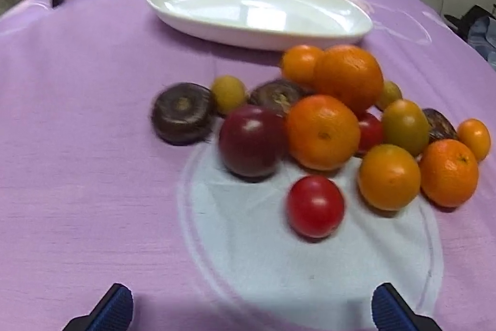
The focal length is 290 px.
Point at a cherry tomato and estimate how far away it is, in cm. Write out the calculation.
Position in the image: (315, 200)
Edges: (315, 175), (315, 238)
Size in pixels = 238 - 175 = 63 px
Actual size ~ 3.0 cm
Depth = focal length * actual size / size in pixels = 290 * 3.0 / 63 = 13.8 cm
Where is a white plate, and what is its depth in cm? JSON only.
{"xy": [238, 9], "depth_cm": 29.7}
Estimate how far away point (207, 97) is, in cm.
17.2
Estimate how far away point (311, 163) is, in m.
0.16
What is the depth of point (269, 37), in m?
0.21
